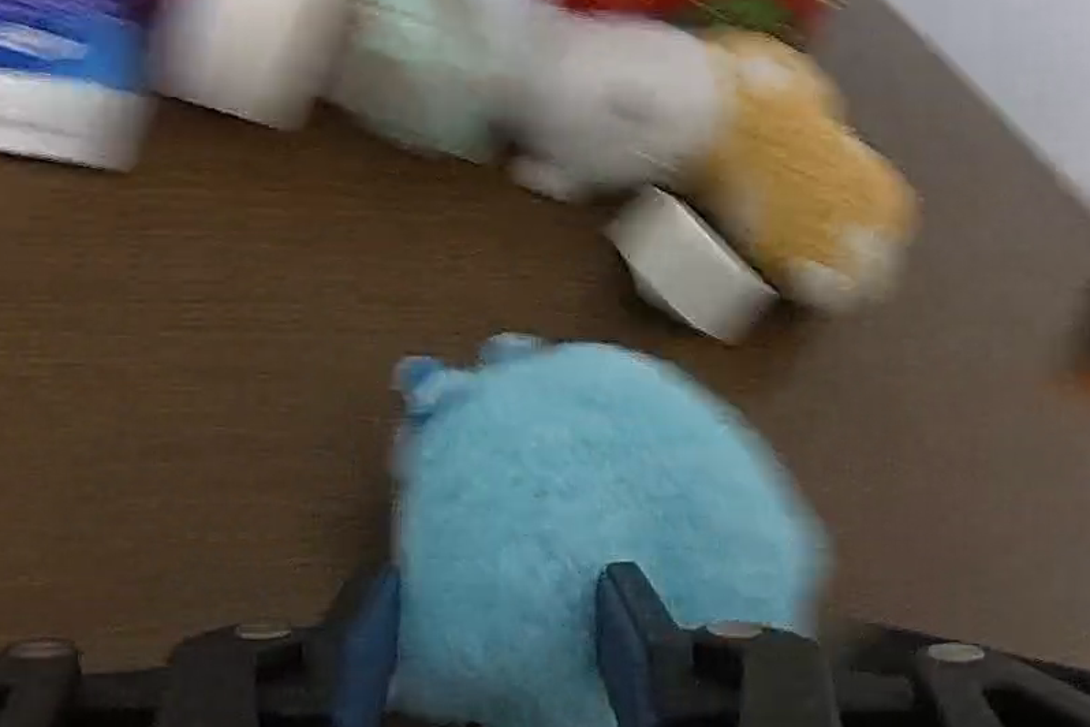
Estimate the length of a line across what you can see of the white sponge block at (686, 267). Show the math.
Actual size ≈ 2.8 cm
Edges: (650, 305), (720, 234)
Size in pixels = √((720 − 650)² + (305 − 234)²) = 100 px
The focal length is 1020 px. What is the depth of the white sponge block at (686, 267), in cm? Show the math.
Distance from the camera = focal length × actual size / size in pixels = 1020 × 2.8 / 100 = 28.6 cm
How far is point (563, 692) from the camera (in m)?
0.141
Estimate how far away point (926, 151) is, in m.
0.518
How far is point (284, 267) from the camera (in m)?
0.230
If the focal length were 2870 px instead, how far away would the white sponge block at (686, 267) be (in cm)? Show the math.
Distance from the camera = focal length × actual size / size in pixels = 2870 × 2.8 / 100 = 80.4 cm
